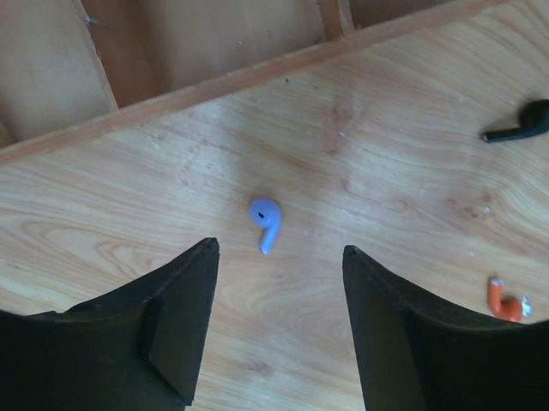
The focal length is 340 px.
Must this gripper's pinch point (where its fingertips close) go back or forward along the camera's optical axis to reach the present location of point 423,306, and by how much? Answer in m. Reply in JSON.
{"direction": "back", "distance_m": 0.069}

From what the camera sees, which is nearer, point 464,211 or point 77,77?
point 77,77

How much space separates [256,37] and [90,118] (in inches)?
3.64

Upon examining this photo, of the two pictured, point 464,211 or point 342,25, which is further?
point 464,211

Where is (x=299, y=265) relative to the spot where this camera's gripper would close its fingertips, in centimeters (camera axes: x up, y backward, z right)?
(-1.6, -5.0, 1.3)

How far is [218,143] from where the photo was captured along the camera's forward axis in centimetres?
17.4

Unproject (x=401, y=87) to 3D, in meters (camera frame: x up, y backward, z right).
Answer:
(0.059, -0.162, 0.059)

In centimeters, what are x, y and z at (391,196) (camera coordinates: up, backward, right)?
(0.7, -18.3, 6.1)

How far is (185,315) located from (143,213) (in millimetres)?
104

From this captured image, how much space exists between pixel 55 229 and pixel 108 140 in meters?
0.066

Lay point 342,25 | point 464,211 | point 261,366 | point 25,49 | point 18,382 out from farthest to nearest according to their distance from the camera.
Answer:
point 261,366
point 464,211
point 25,49
point 342,25
point 18,382

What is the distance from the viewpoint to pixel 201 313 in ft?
0.394

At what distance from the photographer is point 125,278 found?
8.06 inches

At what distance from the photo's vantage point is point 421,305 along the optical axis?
0.081 m

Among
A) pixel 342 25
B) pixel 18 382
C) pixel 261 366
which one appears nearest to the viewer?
pixel 18 382

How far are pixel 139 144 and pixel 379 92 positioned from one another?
0.125m

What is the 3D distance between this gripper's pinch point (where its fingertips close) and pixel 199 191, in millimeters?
62

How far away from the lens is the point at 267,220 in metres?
0.183

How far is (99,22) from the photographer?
0.116 m

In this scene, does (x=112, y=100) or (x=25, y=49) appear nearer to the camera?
(x=112, y=100)

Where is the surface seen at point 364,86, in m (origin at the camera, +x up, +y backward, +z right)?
(0.059, -0.162, 0.041)

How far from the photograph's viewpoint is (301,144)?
0.568ft

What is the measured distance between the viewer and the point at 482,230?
7.45 inches

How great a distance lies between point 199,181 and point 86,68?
7.6cm

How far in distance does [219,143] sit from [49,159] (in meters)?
0.093

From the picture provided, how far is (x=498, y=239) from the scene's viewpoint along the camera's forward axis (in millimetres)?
191

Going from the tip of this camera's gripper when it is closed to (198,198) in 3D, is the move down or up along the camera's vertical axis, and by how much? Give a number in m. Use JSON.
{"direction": "up", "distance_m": 0.024}
